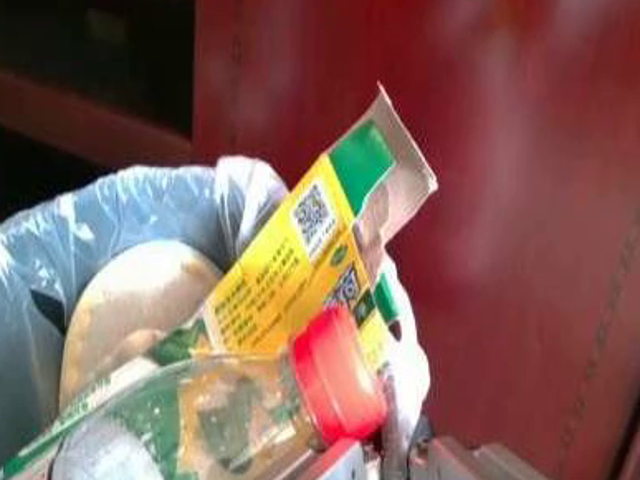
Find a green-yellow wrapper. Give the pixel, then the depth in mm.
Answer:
(300, 249), 220 mm

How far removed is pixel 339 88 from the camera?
0.486 m

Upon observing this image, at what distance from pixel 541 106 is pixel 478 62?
0.057 meters

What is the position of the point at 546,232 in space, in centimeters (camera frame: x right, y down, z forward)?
(19.5, -0.5, 45.2)

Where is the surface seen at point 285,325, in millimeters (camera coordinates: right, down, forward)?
(-14, 26, 219)

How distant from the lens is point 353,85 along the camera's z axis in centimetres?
48.0

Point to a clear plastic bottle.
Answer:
[151, 479]

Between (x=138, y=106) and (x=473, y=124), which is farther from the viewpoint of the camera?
(x=138, y=106)

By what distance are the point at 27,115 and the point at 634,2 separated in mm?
614

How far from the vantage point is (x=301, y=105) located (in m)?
0.505

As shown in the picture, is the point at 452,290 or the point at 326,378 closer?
the point at 326,378

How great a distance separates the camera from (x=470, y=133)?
454mm

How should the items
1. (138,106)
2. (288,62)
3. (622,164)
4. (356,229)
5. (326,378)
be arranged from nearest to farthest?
(326,378), (356,229), (622,164), (288,62), (138,106)

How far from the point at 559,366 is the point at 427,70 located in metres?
0.235

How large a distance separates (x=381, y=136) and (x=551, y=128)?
0.899 feet

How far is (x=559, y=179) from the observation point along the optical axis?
43.6 cm

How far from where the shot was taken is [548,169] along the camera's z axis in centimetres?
43.7

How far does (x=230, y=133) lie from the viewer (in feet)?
1.776

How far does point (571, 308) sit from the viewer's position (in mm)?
462
